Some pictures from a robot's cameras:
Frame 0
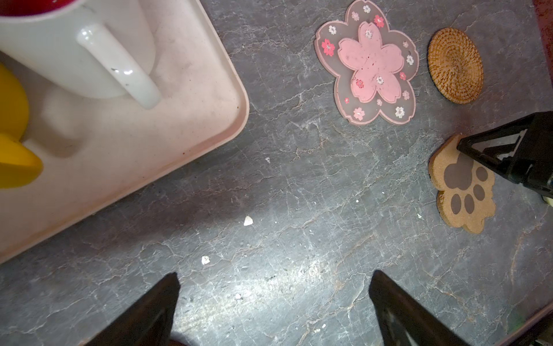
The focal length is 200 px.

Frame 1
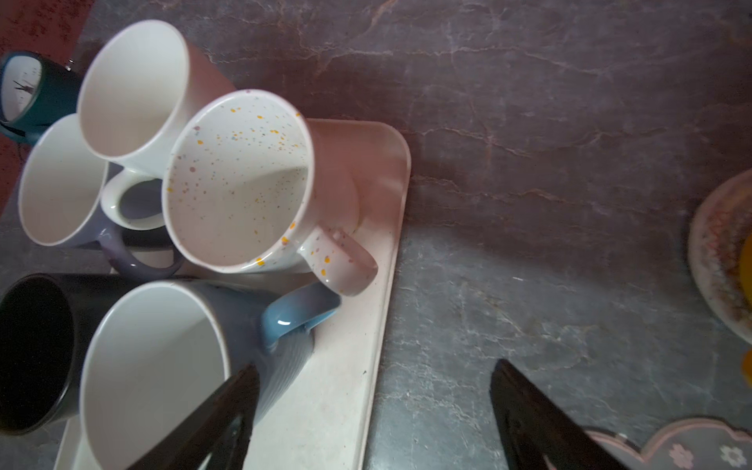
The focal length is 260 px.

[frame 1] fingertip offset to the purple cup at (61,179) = left 23 centimeters / up 3 centimeters / forward 13 centimeters
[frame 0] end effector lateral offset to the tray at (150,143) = left 10 centimeters
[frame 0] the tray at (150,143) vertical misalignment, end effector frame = up 3 centimeters
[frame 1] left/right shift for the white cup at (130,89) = left 15 centimeters
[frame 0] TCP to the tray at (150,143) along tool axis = 10 centimeters
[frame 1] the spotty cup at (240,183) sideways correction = left 9 centimeters
